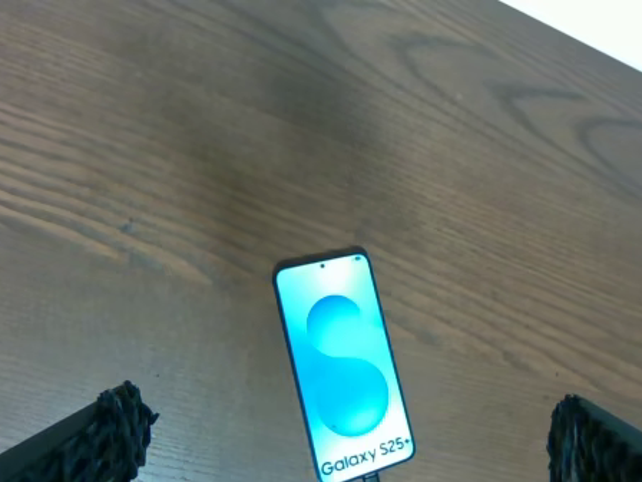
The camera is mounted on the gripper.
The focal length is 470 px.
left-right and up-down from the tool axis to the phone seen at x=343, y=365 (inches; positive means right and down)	[-0.2, 5.7]
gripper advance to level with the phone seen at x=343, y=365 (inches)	7.8
